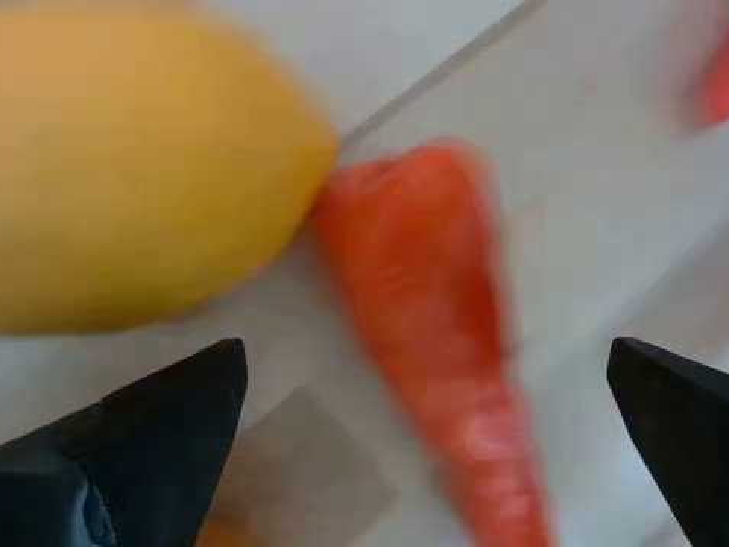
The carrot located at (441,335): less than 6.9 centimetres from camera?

No.

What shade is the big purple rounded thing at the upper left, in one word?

Yellow

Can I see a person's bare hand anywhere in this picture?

No, none is visible.

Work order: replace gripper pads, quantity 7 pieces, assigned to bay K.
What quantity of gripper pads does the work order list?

7 pieces

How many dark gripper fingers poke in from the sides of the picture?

There are two dark gripper fingers.

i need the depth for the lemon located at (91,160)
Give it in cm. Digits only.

7.1

